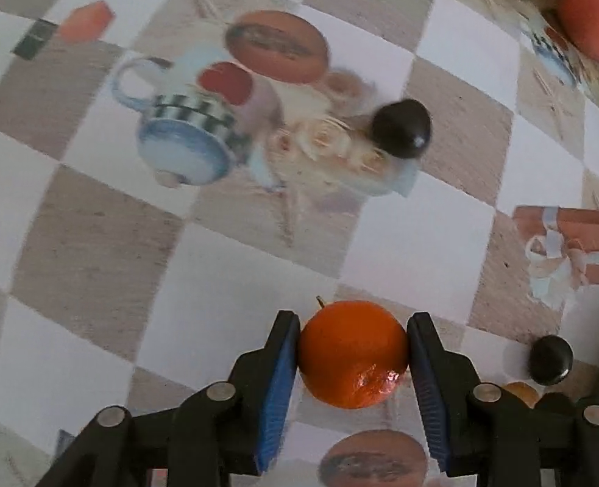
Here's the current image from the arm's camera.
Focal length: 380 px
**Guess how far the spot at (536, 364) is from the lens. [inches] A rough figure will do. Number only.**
6

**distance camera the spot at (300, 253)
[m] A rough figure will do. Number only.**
0.15

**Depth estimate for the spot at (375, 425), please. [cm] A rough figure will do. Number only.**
15

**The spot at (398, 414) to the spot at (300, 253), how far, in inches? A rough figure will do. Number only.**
3

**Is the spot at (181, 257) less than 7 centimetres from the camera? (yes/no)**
No.

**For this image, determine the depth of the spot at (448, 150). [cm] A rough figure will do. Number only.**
17

